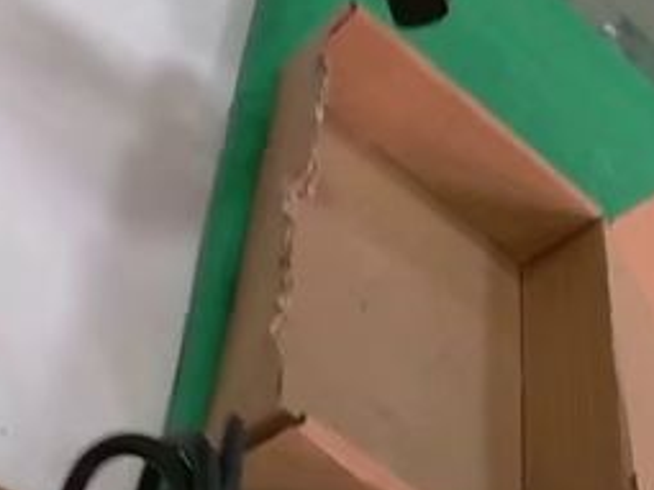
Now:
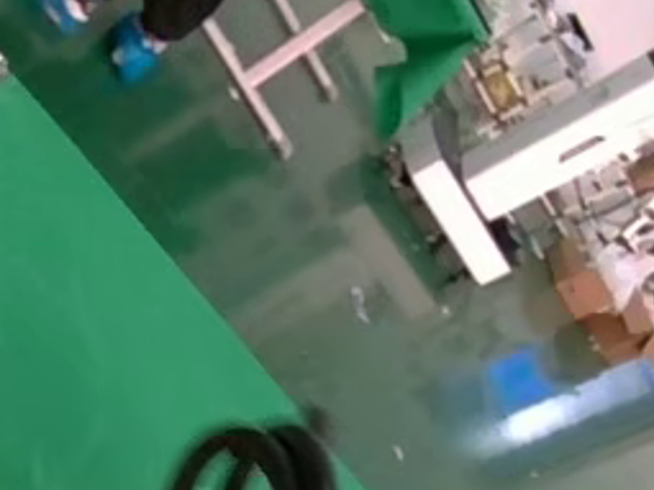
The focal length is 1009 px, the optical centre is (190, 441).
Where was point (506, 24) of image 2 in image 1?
out of view
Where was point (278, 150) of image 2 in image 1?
out of view
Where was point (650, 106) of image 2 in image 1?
out of view
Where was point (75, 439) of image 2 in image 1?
[507, 113]
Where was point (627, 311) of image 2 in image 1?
out of view
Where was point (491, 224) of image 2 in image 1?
out of view
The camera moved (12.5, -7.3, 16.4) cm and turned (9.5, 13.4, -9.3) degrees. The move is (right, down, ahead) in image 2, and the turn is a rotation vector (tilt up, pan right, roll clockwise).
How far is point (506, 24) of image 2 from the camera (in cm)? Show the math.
Match in image 1: out of view, so can't triangulate
Estimated depth ≈ 482.8 cm
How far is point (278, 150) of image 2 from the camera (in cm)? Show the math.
Match in image 1: out of view, so can't triangulate
Estimated depth ≈ 358.6 cm
